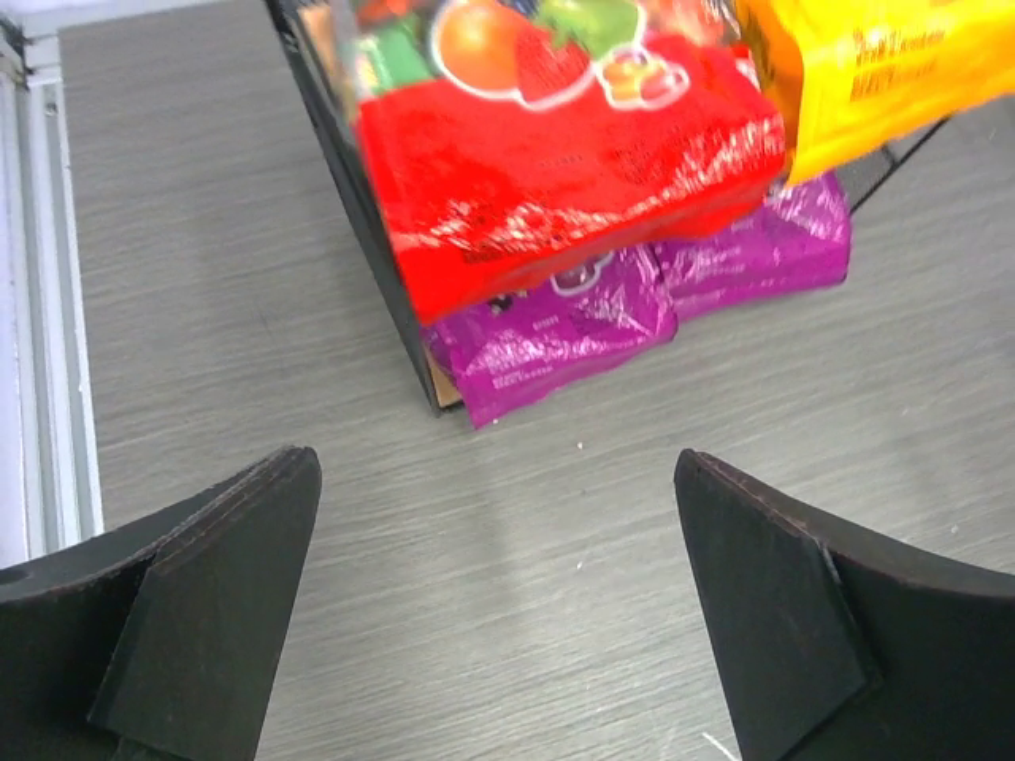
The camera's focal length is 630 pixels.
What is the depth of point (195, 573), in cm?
9.0
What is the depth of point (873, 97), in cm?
21.8
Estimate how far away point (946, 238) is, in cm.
45.0
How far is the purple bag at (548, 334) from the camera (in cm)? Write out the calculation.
Actual span ~ 12.3 cm
Edge pixels: (451, 378), (658, 285)
Apparent span = sqrt((658 - 451)**2 + (378 - 285)**2) = 227 px
Depth = focal length * actual span / apparent span = 630 * 12.3 / 227 = 34.1 cm
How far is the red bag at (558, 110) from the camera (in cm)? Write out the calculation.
Actual span ~ 13.6 cm
Edge pixels: (368, 172), (741, 52)
Apparent span = sqrt((741 - 368)**2 + (172 - 52)**2) = 392 px
Depth = focal length * actual span / apparent span = 630 * 13.6 / 392 = 21.9 cm
